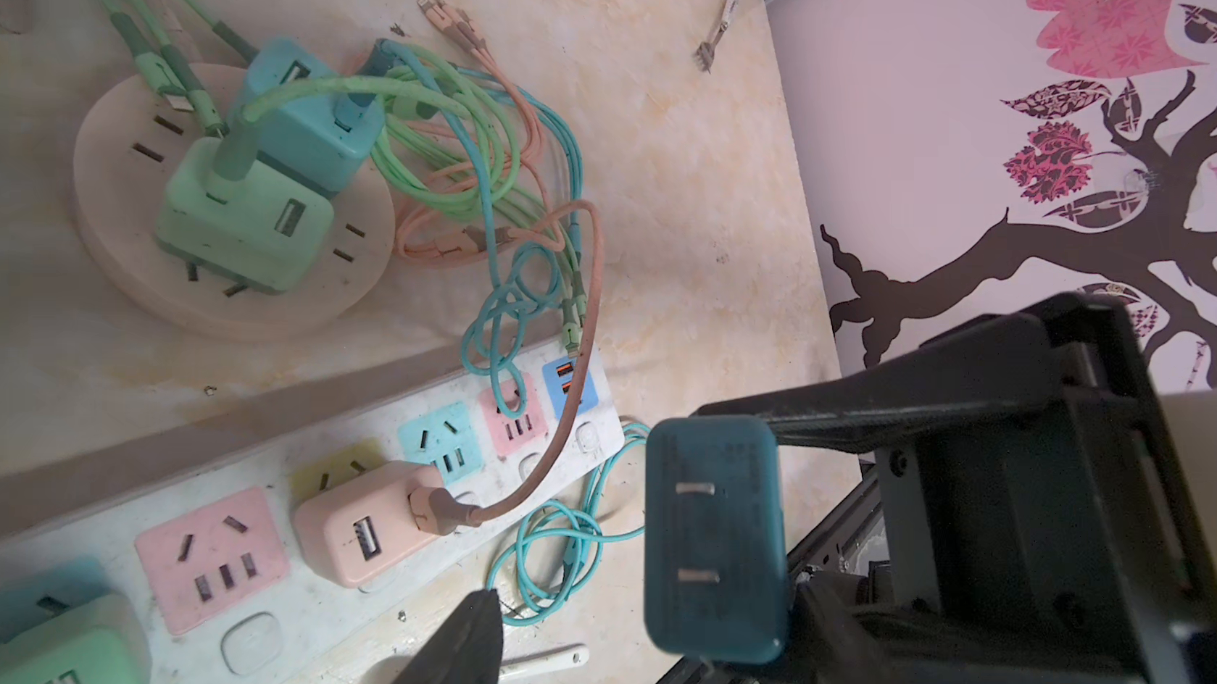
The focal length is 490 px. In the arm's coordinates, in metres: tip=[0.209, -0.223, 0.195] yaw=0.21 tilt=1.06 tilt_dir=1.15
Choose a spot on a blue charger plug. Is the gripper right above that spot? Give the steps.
Blue charger plug: pixel (717, 535)
Where the gripper would land: (639, 619)
Gap right in the image: about 0.004 m
Gap up in the image: about 0.014 m
Image right, in the arm's axes = (cos(yaw), sin(yaw)) = (cos(0.21), sin(0.21)) = (0.978, 0.208)
Image up, in the arm's axes = (-sin(yaw), cos(yaw)) = (-0.208, 0.978)
Move = gap right * image right + gap up * image up = 0.004 * (0.978, 0.208) + 0.014 * (-0.208, 0.978) = (0.001, 0.015) m
Target = tip + move = (0.209, -0.223) + (0.001, 0.015) = (0.210, -0.208) m
Distance to move = sqrt(0.001^2 + 0.015^2) = 0.015 m
Lined up (within 0.02 m)? 0.015 < 0.02, so yes
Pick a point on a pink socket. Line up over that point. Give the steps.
Pink socket: pixel (209, 561)
Where the gripper would land: (639, 619)
Gap right in the image: about -0.047 m
Gap up in the image: about 0.005 m
Image right, in the arm's axes = (cos(yaw), sin(yaw)) = (cos(0.21), sin(0.21)) = (0.978, 0.208)
Image up, in the arm's axes = (-sin(yaw), cos(yaw)) = (-0.208, 0.978)
Move = gap right * image right + gap up * image up = -0.047 * (0.978, 0.208) + 0.005 * (-0.208, 0.978) = (-0.047, -0.005) m
Target = tip + move = (0.209, -0.223) + (-0.047, -0.005) = (0.162, -0.228) m
Distance to move = sqrt((-0.047)^2 + (-0.005)^2) = 0.047 m
Lined up to begin with (within 0.02 m)? 0.047 >= 0.02, so no
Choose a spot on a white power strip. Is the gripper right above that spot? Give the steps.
White power strip: pixel (180, 662)
Where the gripper would land: (639, 619)
Gap right in the image: about -0.048 m
Gap up in the image: about -0.024 m
Image right, in the arm's axes = (cos(yaw), sin(yaw)) = (cos(0.21), sin(0.21)) = (0.978, 0.208)
Image up, in the arm's axes = (-sin(yaw), cos(yaw)) = (-0.208, 0.978)
Move = gap right * image right + gap up * image up = -0.048 * (0.978, 0.208) + (-0.024) * (-0.208, 0.978) = (-0.042, -0.033) m
Target = tip + move = (0.209, -0.223) + (-0.042, -0.033) = (0.167, -0.256) m
Distance to move = sqrt((-0.042)^2 + (-0.033)^2) = 0.053 m
Lined up (within 0.02 m)? 0.053 >= 0.02, so no
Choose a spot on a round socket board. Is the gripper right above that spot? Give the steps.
Round socket board: pixel (130, 151)
Where the gripper would land: (639, 619)
Gap right in the image: about -0.095 m
Gap up in the image: about 0.131 m
Image right, in the arm's axes = (cos(yaw), sin(yaw)) = (cos(0.21), sin(0.21)) = (0.978, 0.208)
Image up, in the arm's axes = (-sin(yaw), cos(yaw)) = (-0.208, 0.978)
Move = gap right * image right + gap up * image up = -0.095 * (0.978, 0.208) + 0.131 * (-0.208, 0.978) = (-0.120, 0.108) m
Target = tip + move = (0.209, -0.223) + (-0.120, 0.108) = (0.089, -0.115) m
Distance to move = sqrt((-0.120)^2 + 0.108^2) = 0.161 m
Lined up (within 0.02 m)? 0.161 >= 0.02, so no
